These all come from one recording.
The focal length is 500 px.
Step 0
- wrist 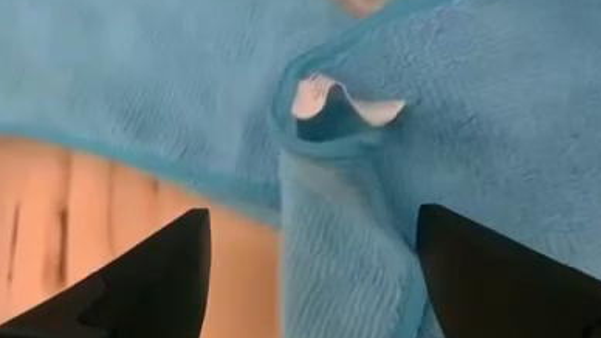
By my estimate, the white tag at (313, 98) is thirteen centimetres from the camera.
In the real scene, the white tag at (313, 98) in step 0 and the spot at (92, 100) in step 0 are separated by nine centimetres, point to point.
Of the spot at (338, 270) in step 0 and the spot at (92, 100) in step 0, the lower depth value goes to the spot at (338, 270) in step 0.
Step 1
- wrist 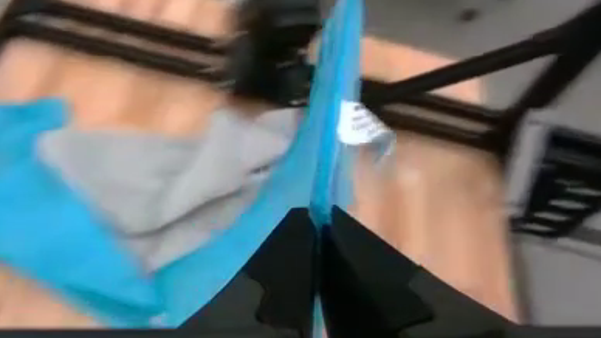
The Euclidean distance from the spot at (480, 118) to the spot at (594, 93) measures one hundred sixty-six centimetres.
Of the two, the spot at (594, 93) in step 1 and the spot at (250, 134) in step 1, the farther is the spot at (594, 93) in step 1.
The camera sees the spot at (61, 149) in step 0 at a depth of eighteen centimetres.
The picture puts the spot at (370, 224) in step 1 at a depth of sixty-six centimetres.
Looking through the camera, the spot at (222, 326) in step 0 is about seventeen centimetres away.
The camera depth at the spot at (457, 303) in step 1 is seven centimetres.
